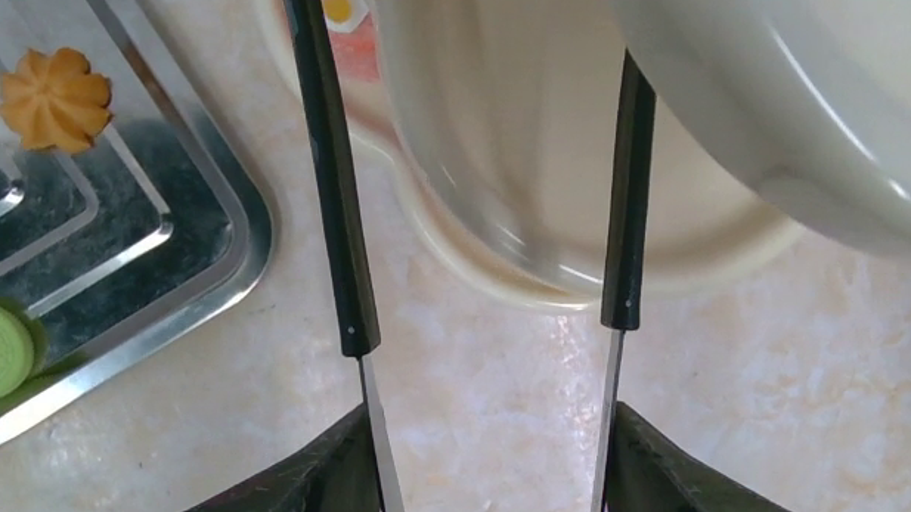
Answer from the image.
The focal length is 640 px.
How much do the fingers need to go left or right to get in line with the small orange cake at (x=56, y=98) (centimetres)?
left by 18.5
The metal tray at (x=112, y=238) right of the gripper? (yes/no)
no
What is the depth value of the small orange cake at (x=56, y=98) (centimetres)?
26.2
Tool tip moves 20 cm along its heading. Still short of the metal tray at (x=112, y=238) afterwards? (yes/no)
no
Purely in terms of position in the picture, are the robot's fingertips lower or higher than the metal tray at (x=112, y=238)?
lower
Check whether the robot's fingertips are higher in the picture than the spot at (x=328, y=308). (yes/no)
no
